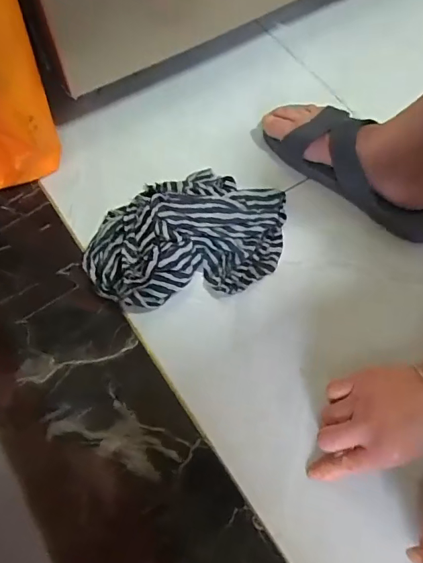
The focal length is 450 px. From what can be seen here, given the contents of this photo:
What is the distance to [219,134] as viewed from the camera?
584 mm

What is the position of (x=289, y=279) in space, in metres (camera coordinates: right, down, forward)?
(0.085, -0.002, 0.495)

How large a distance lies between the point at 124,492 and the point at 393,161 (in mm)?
420

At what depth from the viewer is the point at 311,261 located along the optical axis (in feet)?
1.666

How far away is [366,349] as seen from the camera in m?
0.469

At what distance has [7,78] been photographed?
0.419 metres

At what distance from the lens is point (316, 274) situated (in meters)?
0.502

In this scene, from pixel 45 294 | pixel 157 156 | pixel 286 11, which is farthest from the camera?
pixel 286 11

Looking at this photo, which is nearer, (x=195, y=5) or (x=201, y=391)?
(x=201, y=391)

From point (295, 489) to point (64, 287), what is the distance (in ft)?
1.005

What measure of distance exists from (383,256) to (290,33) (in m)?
0.368

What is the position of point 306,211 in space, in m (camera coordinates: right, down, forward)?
(0.111, -0.082, 0.527)

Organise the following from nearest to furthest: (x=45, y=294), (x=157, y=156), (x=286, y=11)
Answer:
1. (x=45, y=294)
2. (x=157, y=156)
3. (x=286, y=11)

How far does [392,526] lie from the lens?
0.397 metres

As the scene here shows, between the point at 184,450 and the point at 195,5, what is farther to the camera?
the point at 195,5

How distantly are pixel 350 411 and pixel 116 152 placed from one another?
402 mm

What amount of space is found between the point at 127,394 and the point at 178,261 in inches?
5.53

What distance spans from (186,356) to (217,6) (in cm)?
53.3

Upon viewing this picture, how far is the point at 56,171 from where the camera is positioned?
540mm

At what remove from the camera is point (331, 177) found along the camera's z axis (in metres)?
0.533

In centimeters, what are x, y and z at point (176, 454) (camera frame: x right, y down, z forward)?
(-3.2, 16.0, 41.8)

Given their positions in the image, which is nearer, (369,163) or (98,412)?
(98,412)

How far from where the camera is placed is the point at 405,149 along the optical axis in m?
0.462
